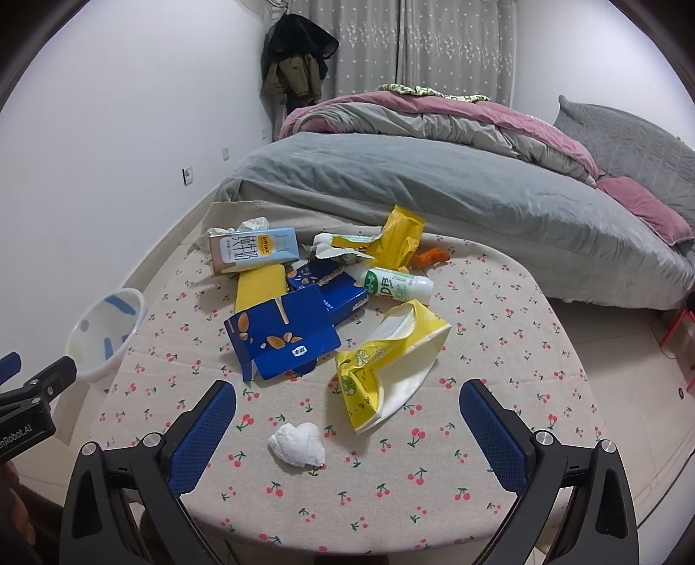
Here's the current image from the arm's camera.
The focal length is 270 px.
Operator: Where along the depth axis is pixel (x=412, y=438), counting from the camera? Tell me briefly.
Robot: The camera's distance to pixel (x=412, y=438) comes out to 0.203 meters.
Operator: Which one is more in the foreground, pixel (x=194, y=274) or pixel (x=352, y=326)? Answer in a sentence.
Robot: Between pixel (x=194, y=274) and pixel (x=352, y=326), the lens is nearest to pixel (x=352, y=326).
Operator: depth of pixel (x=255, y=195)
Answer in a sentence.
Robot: From where the picture was taken, pixel (x=255, y=195) is about 0.364 meters away.
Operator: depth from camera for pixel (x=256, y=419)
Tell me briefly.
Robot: The distance from the camera to pixel (x=256, y=419) is 0.212 meters.
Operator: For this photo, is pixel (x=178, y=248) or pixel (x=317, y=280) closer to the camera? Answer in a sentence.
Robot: Of pixel (x=178, y=248) and pixel (x=317, y=280), the camera is closer to pixel (x=317, y=280).
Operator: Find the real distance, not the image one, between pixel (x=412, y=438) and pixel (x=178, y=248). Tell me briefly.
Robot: distance from pixel (x=412, y=438) to pixel (x=178, y=248) is roughly 1.207 meters
